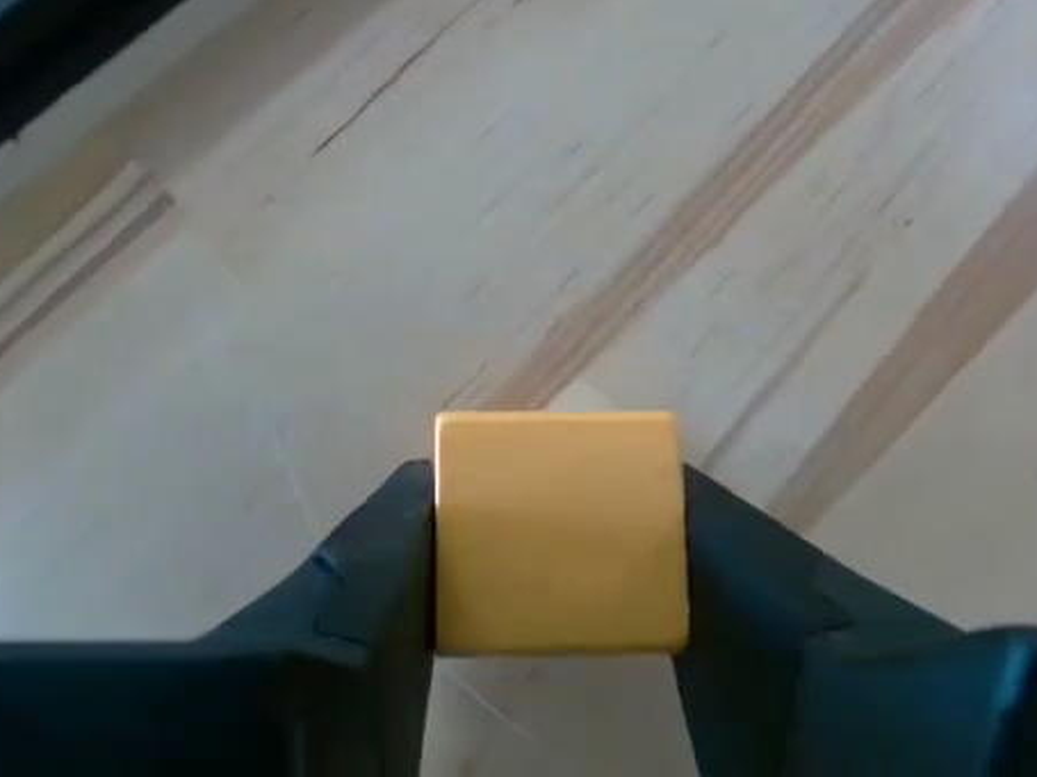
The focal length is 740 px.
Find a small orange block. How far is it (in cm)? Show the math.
Location: (559, 481)
Endpoints: (436, 533), (682, 533)
Apparent size = 682 - 436 = 246 px
Actual size: about 2.9 cm
Depth = focal length * actual size / apparent size = 740 * 2.9 / 246 = 8.7 cm
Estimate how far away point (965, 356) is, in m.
0.119
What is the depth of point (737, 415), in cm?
11.7
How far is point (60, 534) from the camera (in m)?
0.112
